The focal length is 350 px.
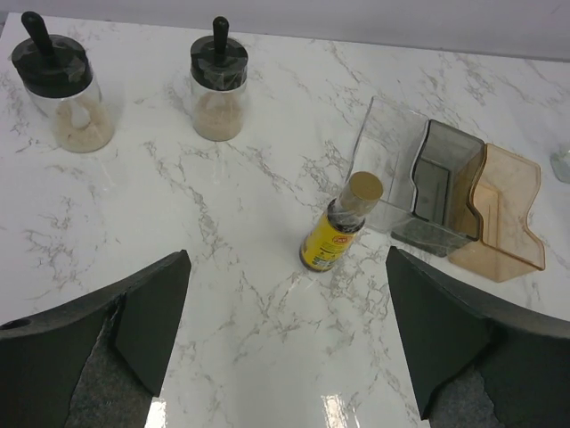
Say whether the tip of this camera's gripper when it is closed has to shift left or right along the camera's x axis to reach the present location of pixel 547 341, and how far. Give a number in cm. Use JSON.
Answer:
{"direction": "right", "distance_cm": 4.4}

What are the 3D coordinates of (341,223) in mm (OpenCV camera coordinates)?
(44, 7, 301)

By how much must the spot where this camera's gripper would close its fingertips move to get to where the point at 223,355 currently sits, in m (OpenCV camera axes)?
(-0.062, 0.117, 0.188)

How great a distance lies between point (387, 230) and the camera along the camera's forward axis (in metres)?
0.431

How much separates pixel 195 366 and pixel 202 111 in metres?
0.279

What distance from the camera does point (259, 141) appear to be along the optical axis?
18.39 inches

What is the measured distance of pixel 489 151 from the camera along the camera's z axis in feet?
1.503

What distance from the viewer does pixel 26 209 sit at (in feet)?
1.197

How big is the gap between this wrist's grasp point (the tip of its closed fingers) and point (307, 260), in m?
0.234

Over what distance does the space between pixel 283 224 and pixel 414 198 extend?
0.500 feet

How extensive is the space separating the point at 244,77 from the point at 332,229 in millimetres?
204

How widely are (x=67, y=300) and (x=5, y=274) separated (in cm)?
6.4

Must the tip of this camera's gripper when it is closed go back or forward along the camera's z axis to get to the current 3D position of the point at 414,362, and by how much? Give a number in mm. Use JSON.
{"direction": "back", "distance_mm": 32}

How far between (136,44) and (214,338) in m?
0.433

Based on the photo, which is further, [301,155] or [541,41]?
[541,41]

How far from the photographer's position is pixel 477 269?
429mm

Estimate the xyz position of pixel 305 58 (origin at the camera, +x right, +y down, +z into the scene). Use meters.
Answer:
(0.025, -0.255, 0.565)

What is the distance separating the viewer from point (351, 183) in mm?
273

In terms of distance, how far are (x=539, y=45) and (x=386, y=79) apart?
15.80 inches

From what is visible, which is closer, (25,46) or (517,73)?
(25,46)

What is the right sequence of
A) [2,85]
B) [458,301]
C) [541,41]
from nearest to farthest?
1. [458,301]
2. [2,85]
3. [541,41]

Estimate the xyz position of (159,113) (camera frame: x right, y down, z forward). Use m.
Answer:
(-0.171, -0.134, 0.456)

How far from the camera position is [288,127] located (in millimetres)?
488

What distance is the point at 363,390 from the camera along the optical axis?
34.7cm

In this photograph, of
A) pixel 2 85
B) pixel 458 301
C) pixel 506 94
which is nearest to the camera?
pixel 458 301

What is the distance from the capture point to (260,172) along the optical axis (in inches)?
17.48
